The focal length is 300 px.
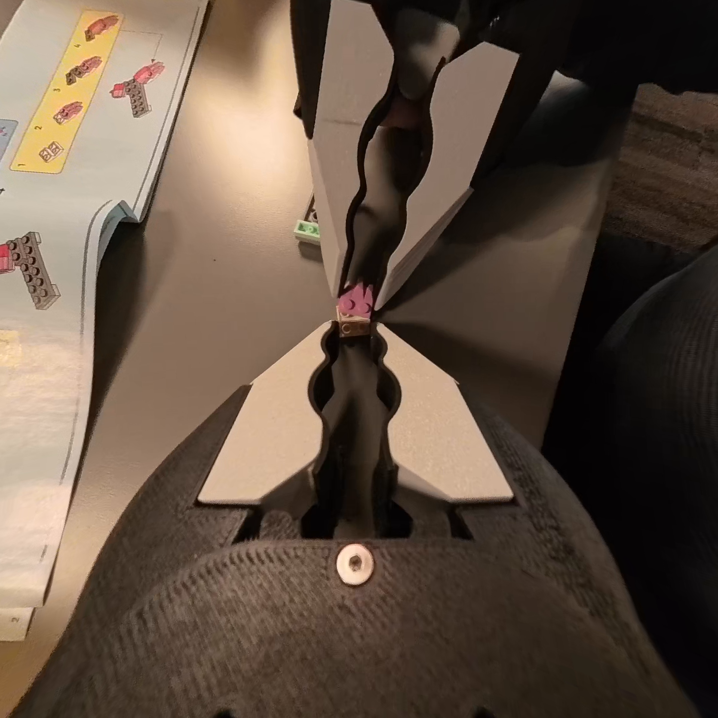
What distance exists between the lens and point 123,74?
0.196 meters

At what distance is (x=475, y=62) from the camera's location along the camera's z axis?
105 millimetres

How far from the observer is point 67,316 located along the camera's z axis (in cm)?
13.6

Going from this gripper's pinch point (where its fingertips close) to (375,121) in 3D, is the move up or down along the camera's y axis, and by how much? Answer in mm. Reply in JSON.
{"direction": "up", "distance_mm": 79}

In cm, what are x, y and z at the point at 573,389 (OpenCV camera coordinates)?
(18.4, 2.6, 25.8)

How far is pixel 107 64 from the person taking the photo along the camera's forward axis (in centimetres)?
19.8

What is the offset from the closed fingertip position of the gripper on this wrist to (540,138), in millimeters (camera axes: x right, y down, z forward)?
(116, -127, 42)

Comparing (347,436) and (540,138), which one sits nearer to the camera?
(347,436)

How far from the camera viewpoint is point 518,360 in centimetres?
15.3

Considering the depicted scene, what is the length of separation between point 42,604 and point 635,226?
1510mm

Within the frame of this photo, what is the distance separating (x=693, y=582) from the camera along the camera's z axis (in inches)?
5.94

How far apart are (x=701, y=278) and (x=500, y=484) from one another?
9.31 inches

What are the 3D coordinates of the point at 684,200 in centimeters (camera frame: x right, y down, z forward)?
(115.3, -56.1, 106.8)

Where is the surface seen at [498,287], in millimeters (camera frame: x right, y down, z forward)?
(76, -39, 164)

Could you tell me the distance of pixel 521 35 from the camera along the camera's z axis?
0.333ft

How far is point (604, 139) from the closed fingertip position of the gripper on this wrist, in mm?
208

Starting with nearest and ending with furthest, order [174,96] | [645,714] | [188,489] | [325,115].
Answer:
[645,714] < [188,489] < [325,115] < [174,96]

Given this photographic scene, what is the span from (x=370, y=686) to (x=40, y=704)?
4.3 centimetres

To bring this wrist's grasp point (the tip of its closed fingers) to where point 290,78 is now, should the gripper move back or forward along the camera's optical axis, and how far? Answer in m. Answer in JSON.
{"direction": "forward", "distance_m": 0.049}

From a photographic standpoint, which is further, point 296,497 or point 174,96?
point 174,96

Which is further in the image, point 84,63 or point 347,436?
point 84,63

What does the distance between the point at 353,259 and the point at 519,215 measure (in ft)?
0.336

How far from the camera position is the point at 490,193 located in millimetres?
181

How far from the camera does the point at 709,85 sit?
0.188 meters

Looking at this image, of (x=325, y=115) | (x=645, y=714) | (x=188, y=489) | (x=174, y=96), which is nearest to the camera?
(x=645, y=714)

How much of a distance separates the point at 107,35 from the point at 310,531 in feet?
1.112

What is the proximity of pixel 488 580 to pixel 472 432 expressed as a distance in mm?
37
